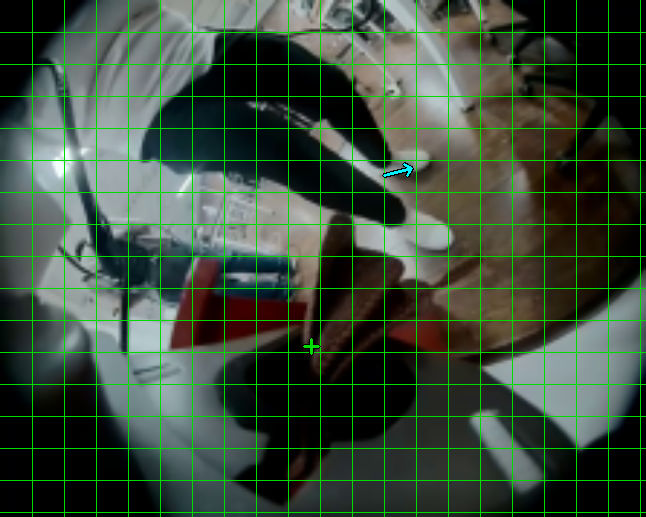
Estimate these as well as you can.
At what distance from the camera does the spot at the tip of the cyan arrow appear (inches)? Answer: ~20.6 inches
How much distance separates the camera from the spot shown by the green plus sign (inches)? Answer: ~3.0 inches
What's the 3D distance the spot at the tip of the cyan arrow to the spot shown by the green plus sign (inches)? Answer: ~27.8 inches
